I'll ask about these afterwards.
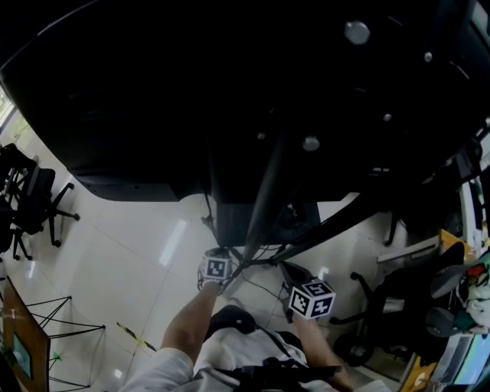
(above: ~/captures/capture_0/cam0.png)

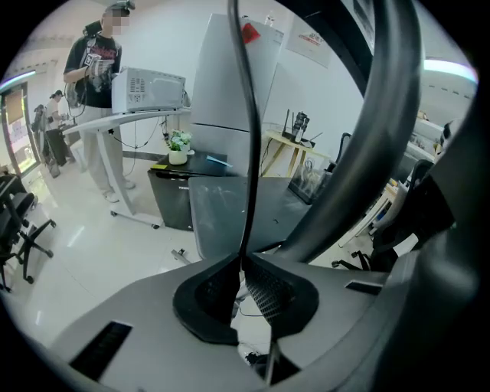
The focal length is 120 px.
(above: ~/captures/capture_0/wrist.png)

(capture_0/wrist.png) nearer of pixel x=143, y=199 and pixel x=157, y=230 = pixel x=157, y=230
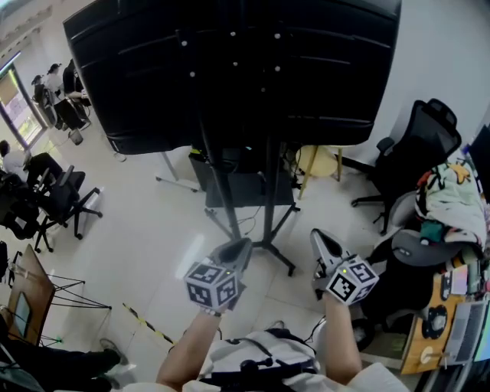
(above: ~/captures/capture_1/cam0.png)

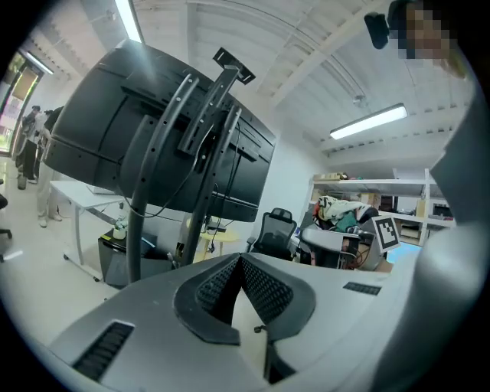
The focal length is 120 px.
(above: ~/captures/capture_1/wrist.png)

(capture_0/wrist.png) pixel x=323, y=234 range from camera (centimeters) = 10.8
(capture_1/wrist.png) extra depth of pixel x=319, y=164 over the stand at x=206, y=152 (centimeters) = 214.1
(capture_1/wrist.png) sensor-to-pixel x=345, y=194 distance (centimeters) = 215.3
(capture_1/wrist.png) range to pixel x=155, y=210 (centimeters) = 102.1
